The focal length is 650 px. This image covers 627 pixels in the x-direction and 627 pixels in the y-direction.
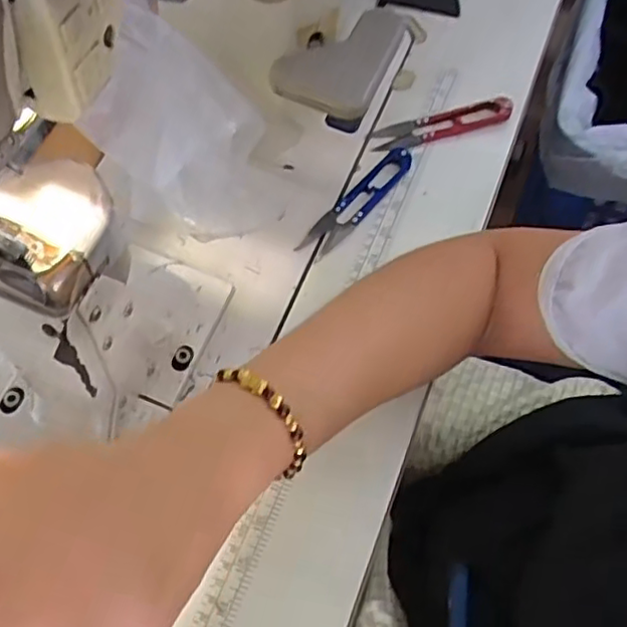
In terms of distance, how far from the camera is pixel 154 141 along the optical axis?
0.475 meters

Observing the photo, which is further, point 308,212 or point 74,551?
point 308,212

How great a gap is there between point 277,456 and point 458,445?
1.215 ft

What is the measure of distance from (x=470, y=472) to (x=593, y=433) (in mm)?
106

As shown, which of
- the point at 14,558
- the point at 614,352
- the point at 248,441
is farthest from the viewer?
the point at 614,352

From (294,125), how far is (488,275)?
0.248 metres

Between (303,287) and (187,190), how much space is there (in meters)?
0.106

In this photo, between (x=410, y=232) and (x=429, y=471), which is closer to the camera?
(x=410, y=232)

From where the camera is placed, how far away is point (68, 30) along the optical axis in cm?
18.0

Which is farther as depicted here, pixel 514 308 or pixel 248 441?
pixel 514 308

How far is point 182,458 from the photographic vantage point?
24.2 centimetres

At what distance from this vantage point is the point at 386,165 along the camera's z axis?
49.9 cm

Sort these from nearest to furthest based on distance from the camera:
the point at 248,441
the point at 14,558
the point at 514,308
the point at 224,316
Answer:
the point at 14,558 → the point at 248,441 → the point at 514,308 → the point at 224,316

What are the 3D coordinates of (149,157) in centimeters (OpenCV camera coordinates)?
(-11.9, -11.3, 47.2)

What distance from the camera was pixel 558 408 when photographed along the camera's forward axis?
22.80 inches

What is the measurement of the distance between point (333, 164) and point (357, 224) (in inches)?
2.69

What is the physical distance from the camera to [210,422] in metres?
0.253

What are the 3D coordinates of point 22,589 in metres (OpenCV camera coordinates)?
(-0.082, 0.077, 0.182)

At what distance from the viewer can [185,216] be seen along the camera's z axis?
1.487 ft

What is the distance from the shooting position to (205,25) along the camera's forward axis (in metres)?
0.537

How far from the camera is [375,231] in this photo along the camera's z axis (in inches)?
19.09

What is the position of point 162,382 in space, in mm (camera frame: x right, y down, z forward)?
(-98, 44, 420)

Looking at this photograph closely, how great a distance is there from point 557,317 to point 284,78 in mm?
231
